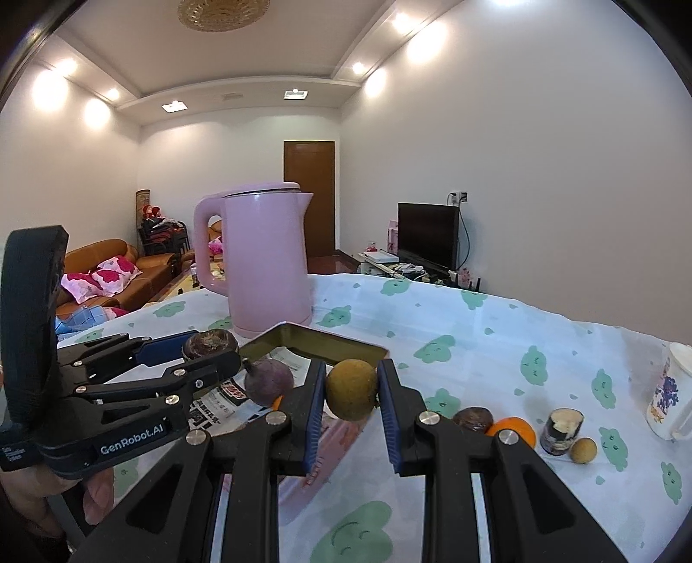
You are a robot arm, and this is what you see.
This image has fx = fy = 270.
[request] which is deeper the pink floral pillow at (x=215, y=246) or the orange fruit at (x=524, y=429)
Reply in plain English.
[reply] The pink floral pillow.
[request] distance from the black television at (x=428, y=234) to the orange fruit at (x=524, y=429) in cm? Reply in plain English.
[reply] That's roughly 190.2 centimetres.
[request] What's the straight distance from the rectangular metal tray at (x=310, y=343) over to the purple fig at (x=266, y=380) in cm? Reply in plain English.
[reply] Somewhere around 10.7 centimetres.
